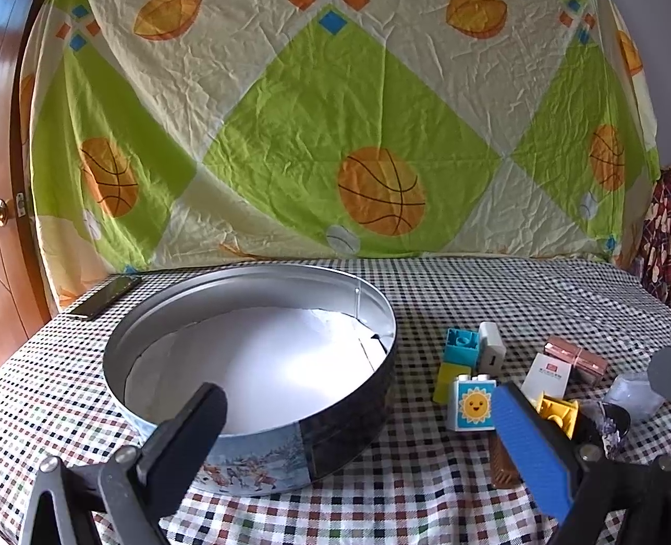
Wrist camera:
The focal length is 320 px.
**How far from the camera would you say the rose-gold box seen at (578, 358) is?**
I'd say 9 inches.

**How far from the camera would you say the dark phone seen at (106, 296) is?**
I'd say 18 inches.

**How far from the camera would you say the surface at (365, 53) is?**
I'd say 17 inches.

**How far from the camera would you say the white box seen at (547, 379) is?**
I'd say 9 inches.

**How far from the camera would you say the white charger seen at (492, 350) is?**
I'd say 11 inches.

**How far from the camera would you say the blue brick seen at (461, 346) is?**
I'd say 10 inches.

